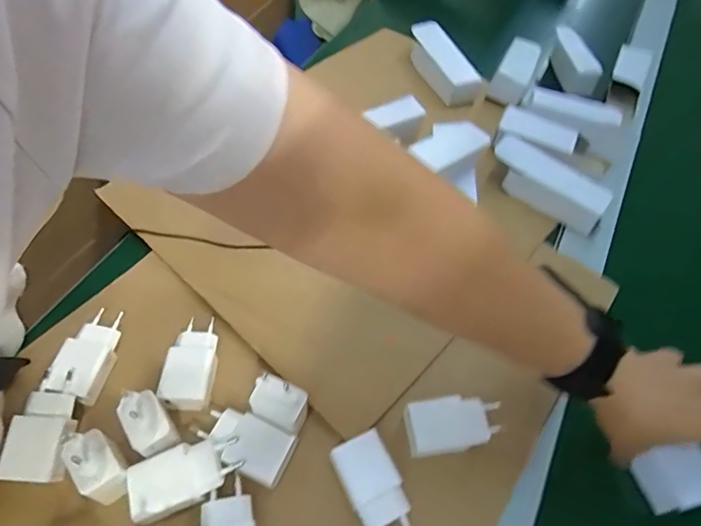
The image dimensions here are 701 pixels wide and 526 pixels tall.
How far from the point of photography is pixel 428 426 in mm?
388

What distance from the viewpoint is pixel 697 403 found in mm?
354

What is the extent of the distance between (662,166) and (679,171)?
4.7 centimetres

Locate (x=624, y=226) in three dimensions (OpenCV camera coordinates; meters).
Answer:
(0.926, -0.122, 1.641)

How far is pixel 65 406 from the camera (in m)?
0.371

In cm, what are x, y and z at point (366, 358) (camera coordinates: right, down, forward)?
(1.5, 8.5, 43.4)

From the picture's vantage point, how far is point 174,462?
1.159 feet

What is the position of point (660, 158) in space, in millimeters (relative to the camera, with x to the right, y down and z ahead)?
(901, -305, 1414)

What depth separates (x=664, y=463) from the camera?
15.02 inches

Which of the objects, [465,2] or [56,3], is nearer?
[56,3]

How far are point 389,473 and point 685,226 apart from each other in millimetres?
1585

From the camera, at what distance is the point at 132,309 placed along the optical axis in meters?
0.451

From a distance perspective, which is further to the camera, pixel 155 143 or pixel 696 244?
pixel 696 244

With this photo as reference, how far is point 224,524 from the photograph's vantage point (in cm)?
33.7

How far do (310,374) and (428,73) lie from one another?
0.433 metres

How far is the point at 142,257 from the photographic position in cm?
48.7

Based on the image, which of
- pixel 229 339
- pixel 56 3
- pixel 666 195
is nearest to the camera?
pixel 56 3

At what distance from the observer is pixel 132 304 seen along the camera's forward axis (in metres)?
0.454

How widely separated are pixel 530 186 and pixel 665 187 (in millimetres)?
1226

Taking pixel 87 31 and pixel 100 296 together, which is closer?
pixel 87 31

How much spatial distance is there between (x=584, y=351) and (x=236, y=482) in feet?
0.859

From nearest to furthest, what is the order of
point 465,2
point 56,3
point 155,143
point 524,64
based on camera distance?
point 56,3 → point 155,143 → point 524,64 → point 465,2

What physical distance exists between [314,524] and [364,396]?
114 mm
